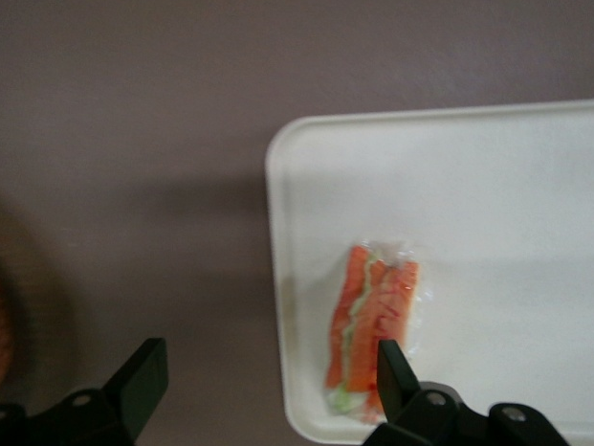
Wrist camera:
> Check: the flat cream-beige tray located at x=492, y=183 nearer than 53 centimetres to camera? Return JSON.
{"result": true}
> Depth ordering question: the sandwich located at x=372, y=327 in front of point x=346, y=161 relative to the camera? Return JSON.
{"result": true}
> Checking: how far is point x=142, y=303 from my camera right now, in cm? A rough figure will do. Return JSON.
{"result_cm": 32}
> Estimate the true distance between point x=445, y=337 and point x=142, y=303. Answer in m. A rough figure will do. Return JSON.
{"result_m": 0.25}
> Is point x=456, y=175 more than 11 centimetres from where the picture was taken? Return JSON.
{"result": true}
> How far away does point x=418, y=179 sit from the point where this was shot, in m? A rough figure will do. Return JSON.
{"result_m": 0.26}
